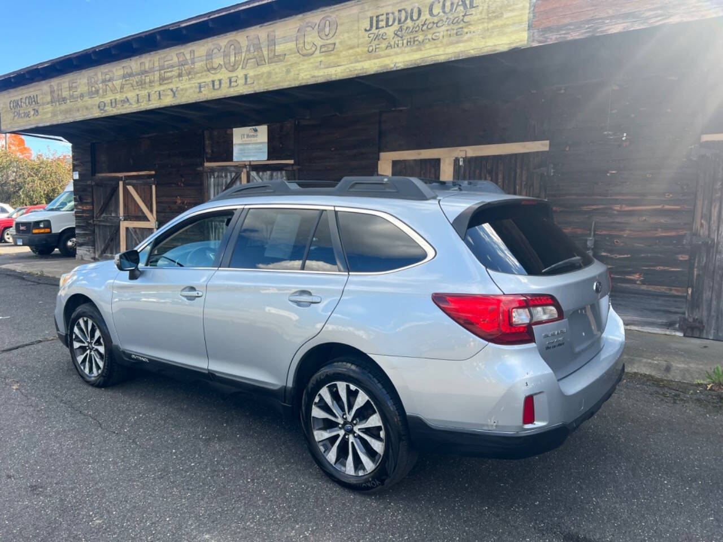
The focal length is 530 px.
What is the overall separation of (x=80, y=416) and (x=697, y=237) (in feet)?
22.0

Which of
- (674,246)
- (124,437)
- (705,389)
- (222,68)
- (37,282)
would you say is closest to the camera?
(124,437)

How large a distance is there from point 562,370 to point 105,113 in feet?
31.4

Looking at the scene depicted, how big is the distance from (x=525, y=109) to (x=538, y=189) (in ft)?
3.73

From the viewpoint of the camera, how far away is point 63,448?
11.5 feet

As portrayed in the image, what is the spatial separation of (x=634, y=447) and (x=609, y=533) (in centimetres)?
111

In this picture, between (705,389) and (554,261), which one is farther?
(705,389)

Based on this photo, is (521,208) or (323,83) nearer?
(521,208)

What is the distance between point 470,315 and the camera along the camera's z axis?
2566mm

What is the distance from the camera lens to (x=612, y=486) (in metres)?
3.08

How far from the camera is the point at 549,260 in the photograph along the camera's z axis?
292cm

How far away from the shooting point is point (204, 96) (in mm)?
8062

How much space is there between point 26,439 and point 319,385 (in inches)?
86.6

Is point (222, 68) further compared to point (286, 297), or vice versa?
point (222, 68)

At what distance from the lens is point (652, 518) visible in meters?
2.76

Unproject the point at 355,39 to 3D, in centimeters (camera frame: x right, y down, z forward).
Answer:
(-7, -281, 636)

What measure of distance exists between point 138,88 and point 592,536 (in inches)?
363

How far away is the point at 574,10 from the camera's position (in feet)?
16.3

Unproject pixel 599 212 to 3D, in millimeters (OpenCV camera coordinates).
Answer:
(3117, -775, 6895)

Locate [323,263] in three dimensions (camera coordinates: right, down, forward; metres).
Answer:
(-0.23, -0.04, 3.19)

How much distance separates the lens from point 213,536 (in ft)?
8.57

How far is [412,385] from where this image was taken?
2695 millimetres

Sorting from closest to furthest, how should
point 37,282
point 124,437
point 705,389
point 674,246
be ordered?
point 124,437 → point 705,389 → point 674,246 → point 37,282
